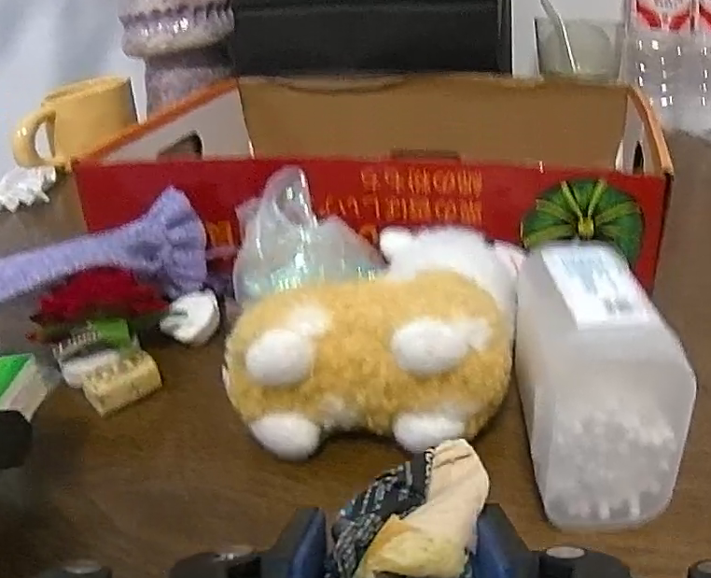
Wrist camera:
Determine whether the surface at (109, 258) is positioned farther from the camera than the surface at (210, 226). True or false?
False
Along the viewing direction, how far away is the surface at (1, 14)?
From the viewpoint of this photo, the surface at (1, 14) is 856 mm away.
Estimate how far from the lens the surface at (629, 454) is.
The z-distance from the camera to the surface at (629, 454) is 190 mm.
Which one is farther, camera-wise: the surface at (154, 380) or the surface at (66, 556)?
Between the surface at (154, 380) and the surface at (66, 556), the object deeper in the scene is the surface at (154, 380).
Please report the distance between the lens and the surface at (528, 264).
The surface at (528, 264) is at a depth of 250 mm.
